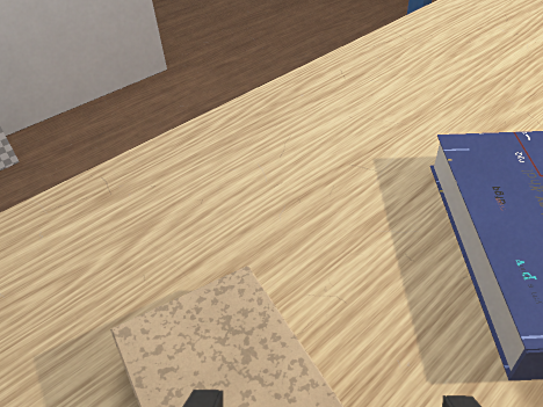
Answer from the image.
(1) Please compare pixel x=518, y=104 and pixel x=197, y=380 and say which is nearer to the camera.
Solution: pixel x=197, y=380
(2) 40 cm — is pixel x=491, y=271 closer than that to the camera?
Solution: Yes
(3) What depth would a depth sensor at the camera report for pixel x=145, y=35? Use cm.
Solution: 180.1
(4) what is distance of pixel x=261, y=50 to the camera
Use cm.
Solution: 202.6
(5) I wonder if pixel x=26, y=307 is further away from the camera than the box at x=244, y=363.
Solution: Yes
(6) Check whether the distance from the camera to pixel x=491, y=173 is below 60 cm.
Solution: Yes
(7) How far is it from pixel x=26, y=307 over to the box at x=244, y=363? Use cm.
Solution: 12.1
